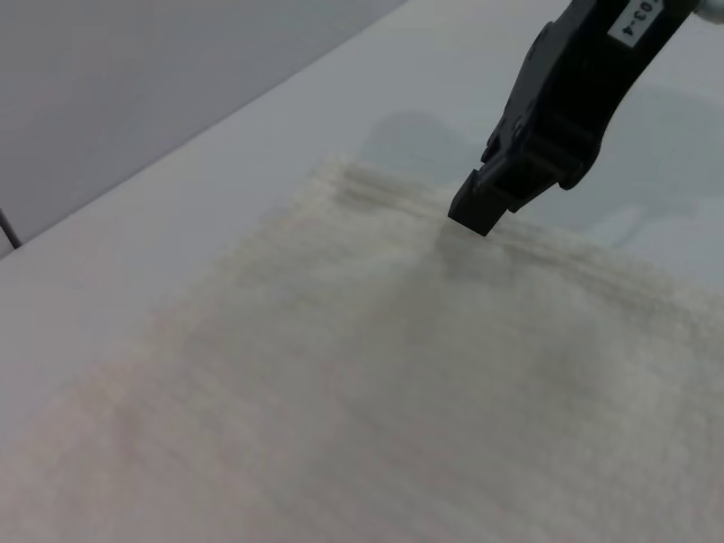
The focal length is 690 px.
How far away from the viewer does the towel located at <341, 385> sit in cm? Answer in a sentence. Write "absent" for anything that's not in the picture. Answer: From the lens, the towel located at <341, 385> is about 29.7 cm away.
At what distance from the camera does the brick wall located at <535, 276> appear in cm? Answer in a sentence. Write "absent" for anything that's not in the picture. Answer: absent
What depth does the camera see the spot at pixel <552, 441> at in cm? Answer in a sentence. Answer: The spot at pixel <552, 441> sits 26.9 cm from the camera.
